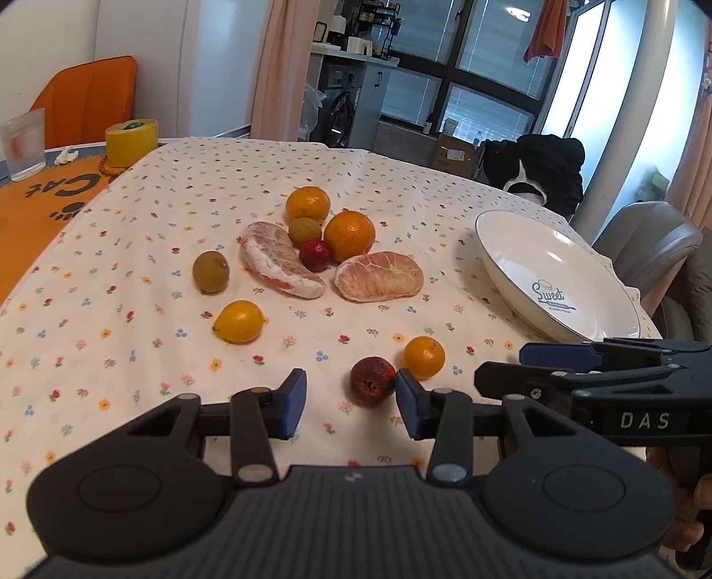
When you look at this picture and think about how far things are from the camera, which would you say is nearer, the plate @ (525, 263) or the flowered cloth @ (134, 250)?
The flowered cloth
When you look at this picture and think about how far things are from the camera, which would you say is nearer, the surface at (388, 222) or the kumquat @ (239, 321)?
The kumquat @ (239, 321)
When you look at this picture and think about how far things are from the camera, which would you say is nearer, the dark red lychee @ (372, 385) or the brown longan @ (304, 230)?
The dark red lychee
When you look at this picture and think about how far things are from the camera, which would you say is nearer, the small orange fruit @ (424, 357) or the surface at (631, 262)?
The small orange fruit @ (424, 357)
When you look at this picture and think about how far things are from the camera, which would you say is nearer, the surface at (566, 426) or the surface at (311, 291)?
The surface at (566, 426)
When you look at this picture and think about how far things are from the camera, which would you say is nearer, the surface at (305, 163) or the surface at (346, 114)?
The surface at (305, 163)
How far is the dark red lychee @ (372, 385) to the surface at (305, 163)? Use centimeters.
Around 34.8 centimetres
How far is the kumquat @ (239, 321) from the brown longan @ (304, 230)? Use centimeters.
Around 10.4 centimetres
